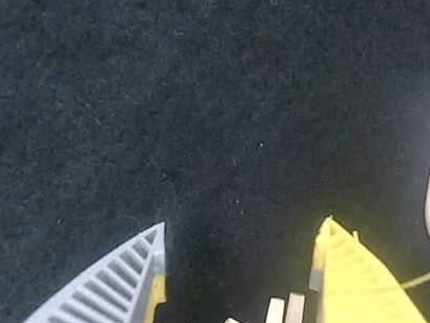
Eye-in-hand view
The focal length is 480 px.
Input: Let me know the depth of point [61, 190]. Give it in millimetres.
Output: 143 mm
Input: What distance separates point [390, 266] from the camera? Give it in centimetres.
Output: 16.1 cm
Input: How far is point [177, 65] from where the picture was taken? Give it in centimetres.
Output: 15.6 cm
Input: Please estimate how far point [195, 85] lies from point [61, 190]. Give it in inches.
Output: 2.1 in
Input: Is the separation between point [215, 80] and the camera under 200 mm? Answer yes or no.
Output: Yes
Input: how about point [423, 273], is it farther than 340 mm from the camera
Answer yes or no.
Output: No
